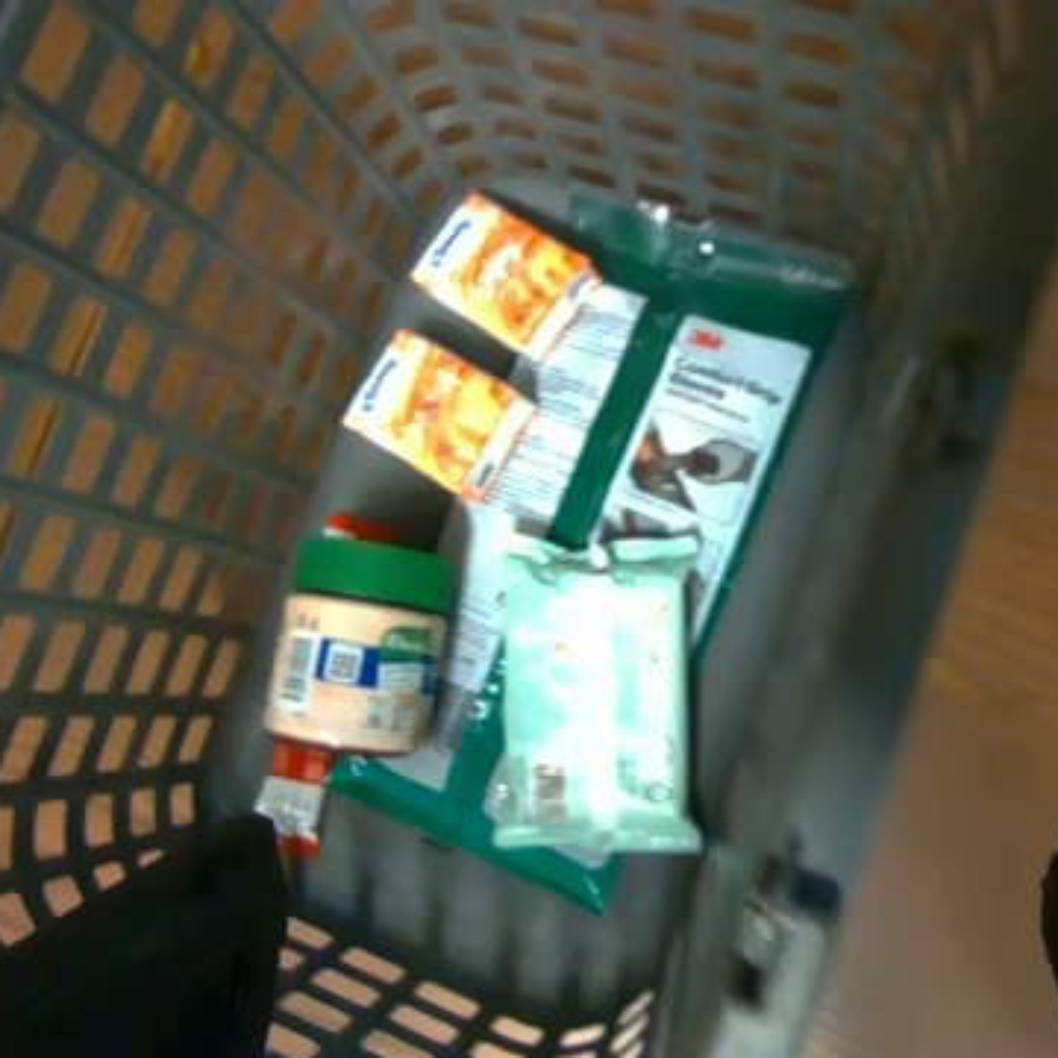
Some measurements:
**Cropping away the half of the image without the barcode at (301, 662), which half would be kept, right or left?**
left

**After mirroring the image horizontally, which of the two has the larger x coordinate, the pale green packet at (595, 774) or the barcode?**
the barcode

